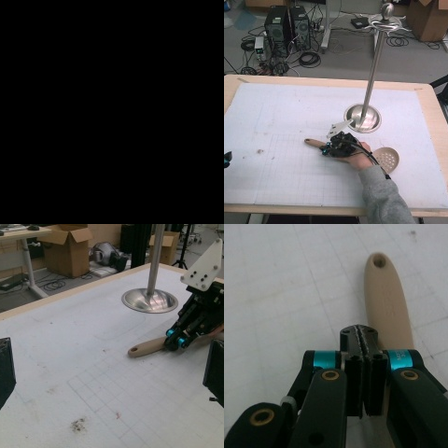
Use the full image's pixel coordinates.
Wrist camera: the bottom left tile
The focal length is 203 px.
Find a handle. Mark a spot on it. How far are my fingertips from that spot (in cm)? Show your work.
Where the fingertips would meet: pixel (106, 349), depth ≈ 11.4 cm
Handle: pixel (147, 348), depth ≈ 37.1 cm
Forward = object depth - fingertip depth = 37.1 - 11.4 = 25.7 cm
Right of the fingertips ≈ 9.7 cm
Down from the fingertips ≈ 1.6 cm
Total distance = √(forward² + right² + down²) = √(25.7² + 9.7² + 1.6²) = 27.5 cm
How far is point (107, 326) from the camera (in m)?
0.458
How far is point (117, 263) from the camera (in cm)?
244.4
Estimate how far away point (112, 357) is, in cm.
37.6
